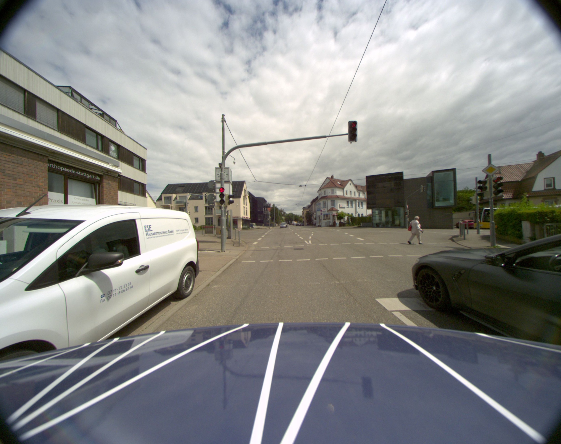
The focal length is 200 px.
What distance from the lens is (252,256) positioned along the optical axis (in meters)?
9.54

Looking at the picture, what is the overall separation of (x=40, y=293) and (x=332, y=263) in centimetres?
709

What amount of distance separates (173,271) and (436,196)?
40.3m

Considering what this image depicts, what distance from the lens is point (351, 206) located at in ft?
178

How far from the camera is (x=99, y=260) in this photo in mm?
2466

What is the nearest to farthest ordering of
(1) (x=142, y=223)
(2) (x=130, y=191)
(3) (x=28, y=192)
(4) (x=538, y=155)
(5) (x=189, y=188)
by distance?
(1) (x=142, y=223)
(3) (x=28, y=192)
(2) (x=130, y=191)
(4) (x=538, y=155)
(5) (x=189, y=188)

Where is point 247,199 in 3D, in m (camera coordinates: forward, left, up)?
(55.27, 9.71, 6.91)

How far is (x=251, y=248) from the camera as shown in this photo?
1217cm

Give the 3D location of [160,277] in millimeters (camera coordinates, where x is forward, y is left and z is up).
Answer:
(3161, 1941, -856)

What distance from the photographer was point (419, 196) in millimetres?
33925

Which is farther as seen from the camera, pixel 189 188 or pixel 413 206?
pixel 189 188

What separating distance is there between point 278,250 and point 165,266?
7.94m

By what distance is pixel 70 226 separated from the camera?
2.26 meters

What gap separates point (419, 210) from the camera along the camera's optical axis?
33.9m

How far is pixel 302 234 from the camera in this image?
21.5m

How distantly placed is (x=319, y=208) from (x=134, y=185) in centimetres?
4053

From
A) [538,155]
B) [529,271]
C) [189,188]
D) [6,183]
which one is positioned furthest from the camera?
[189,188]

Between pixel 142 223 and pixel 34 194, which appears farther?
pixel 34 194

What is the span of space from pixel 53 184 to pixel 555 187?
4967cm

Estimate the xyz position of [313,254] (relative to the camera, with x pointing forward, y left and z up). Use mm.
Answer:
(9482, -1545, -1461)

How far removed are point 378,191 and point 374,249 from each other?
1179 inches

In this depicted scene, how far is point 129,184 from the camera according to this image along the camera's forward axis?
838 inches

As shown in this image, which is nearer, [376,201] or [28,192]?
[28,192]
